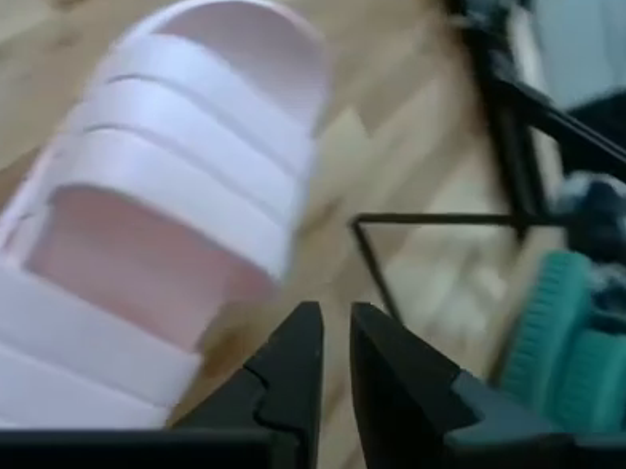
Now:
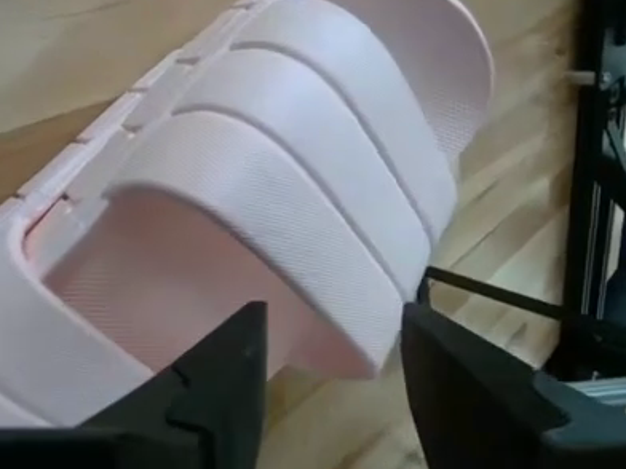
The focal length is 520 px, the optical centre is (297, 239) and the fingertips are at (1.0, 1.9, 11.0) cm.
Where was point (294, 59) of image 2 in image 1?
[147, 81]
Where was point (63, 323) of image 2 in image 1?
[47, 294]
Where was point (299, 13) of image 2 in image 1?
[140, 49]
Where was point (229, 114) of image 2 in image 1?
[115, 127]
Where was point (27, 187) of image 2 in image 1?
out of view
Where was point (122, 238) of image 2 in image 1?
[69, 228]
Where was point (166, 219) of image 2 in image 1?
[96, 207]
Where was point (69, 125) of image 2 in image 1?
[16, 170]
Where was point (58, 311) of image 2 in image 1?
[40, 286]
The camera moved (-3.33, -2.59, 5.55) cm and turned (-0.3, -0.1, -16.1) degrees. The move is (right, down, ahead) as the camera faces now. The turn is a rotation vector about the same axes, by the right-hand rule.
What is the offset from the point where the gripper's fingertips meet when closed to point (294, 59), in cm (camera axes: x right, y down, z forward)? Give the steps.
Same point in image 1: (147, 81)
Lens distortion: small
Corrected for the turn = (147, 81) rotated by (0.3, 0.1, 16.1) degrees = (198, 43)
Disparity in x = 198 − 294 = -96 px
Pixels from centre = 198 − 297 = -99 px
Depth = (focal length × move right − pixels from centre × move ahead) ÷ disparity = (520 × (-3.33) − (-99) × 5.55) ÷ (-96) = (-1731.6 − (-549.45)) ÷ (-96) = -1182.15 ÷ (-96) = 12.3 cm
Right of the camera = (x − centre x) × depth ÷ focal length = (294 − 297) × 12.3 ÷ 520 = -0.1 cm
Down from the camera = (y − centre y) × depth ÷ focal length = (59 − 239) × 12.3 ÷ 520 = -4.3 cm
From the fingertips = (right, down, depth) − fingertips = (-0.1, -4.3, 12.3) − (1.0, 1.9, 11.0) = (-1.1, -6.2, 1.3) cm
If I closed now, would that point be between the fingertips? no
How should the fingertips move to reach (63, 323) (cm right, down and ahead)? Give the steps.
Same point in image 1: (47, 294)
Lens distortion: small
Corrected for the turn = (47, 294) rotated by (0.3, 0.1, 16.1) degrees = (43, 220)
Disparity in y = 220 − 323 = -103 px
Pixels from centre = 220 − 239 = -19 px
Depth = (focal length × move down − pixels from centre × move ahead) ÷ disparity = (520 × (-2.59) − (-19) × 5.55) ÷ (-103) = (-1346.8 − (-105.45)) ÷ (-103) = -1241.35 ÷ (-103) = 12.1 cm
Right of the camera = (x − centre x) × depth ÷ focal length = (63 − 297) × 12.1 ÷ 520 = -5.4 cm
Down from the camera = (y − centre y) × depth ÷ focal length = (323 − 239) × 12.1 ÷ 520 = 2.0 cm
From the fingertips = (right, down, depth) − fingertips = (-5.4, 2.0, 12.1) − (1.0, 1.9, 11.0) = (-6.4, 0.1, 1.1) cm
If I closed now, would that point be between the fingertips? no
